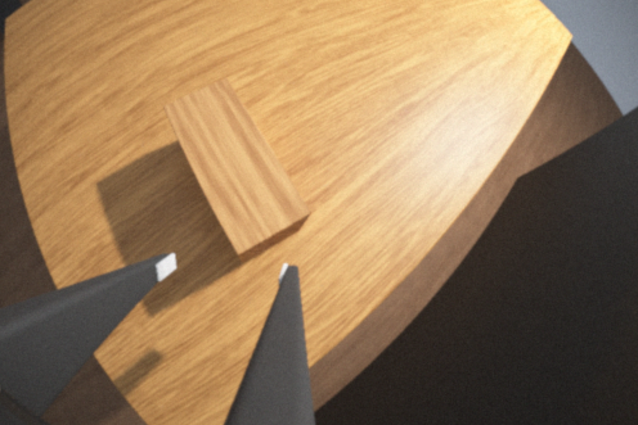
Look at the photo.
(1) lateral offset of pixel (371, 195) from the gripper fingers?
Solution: right by 9.7 cm
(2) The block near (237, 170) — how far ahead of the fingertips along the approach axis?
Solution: 3.7 cm
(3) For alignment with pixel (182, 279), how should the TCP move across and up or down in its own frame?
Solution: left by 5.6 cm and down by 3.4 cm
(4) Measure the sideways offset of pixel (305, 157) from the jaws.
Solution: right by 3.7 cm
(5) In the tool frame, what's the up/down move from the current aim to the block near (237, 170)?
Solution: up by 5.1 cm
